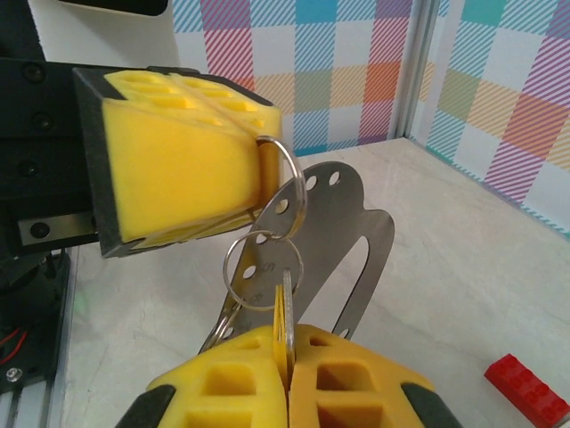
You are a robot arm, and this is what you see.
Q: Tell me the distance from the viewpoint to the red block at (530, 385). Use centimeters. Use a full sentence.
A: The distance between the lens and the red block at (530, 385) is 33.8 cm.
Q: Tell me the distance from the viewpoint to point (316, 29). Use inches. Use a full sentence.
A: Point (316, 29) lies at roughly 26.6 in from the camera.
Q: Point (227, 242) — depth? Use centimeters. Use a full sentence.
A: The estimated depth of point (227, 242) from the camera is 53.6 cm.
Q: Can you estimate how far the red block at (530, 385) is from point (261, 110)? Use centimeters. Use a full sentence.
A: The distance from point (261, 110) to the red block at (530, 385) is 39.6 cm.
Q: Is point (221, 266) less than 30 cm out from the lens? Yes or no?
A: no
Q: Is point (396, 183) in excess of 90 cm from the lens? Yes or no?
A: no
